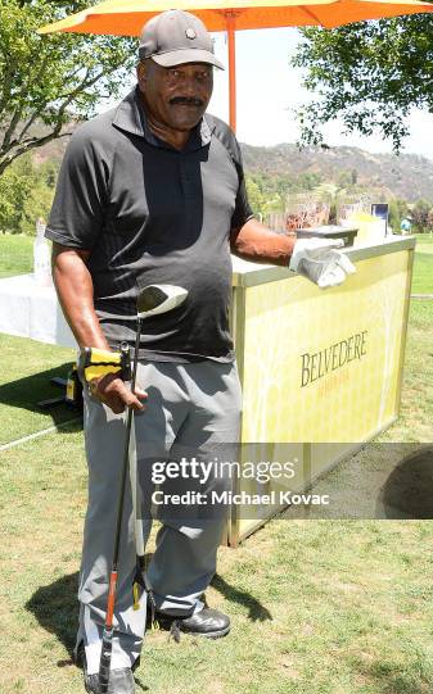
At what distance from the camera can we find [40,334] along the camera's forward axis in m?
5.61

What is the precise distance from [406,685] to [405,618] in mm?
465

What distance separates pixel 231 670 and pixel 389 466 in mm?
2440

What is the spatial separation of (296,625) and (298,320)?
158 centimetres

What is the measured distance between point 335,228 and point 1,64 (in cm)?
2207

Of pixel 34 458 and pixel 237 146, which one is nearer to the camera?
pixel 237 146

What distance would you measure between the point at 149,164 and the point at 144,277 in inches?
14.5

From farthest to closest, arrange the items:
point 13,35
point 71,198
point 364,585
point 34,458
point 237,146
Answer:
point 13,35 → point 34,458 → point 364,585 → point 237,146 → point 71,198

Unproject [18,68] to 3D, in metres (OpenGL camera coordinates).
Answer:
(-6.44, 9.07, -24.38)

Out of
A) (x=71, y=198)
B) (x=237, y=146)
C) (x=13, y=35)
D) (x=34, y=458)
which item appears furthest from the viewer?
(x=13, y=35)

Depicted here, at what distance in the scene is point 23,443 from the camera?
514 cm

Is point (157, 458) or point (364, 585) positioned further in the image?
point (364, 585)

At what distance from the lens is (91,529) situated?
8.68 ft

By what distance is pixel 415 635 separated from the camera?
122 inches

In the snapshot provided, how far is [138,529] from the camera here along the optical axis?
266 centimetres

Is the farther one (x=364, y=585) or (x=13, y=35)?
(x=13, y=35)

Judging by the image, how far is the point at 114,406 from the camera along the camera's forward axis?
2.34 meters

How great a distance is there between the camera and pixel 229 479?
2.97 m

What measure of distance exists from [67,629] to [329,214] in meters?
3.05

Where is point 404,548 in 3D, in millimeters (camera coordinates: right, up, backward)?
(967, -1040, -3860)

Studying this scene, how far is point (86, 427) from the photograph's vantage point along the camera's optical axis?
8.63 feet

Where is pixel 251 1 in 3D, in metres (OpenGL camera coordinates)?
(0.25, 2.50, -5.44)

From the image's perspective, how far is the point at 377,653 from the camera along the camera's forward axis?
2.96m
